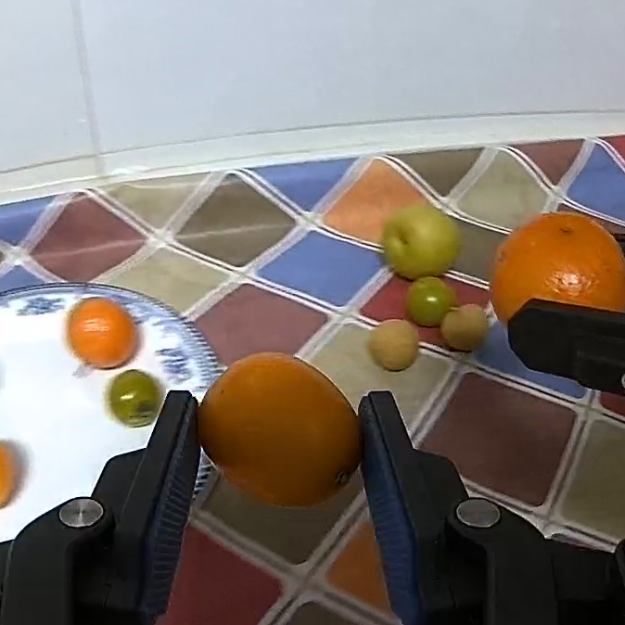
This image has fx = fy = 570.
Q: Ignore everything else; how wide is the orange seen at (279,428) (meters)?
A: Probably around 0.034 m.
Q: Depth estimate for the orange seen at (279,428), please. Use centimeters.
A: About 10.6 cm.
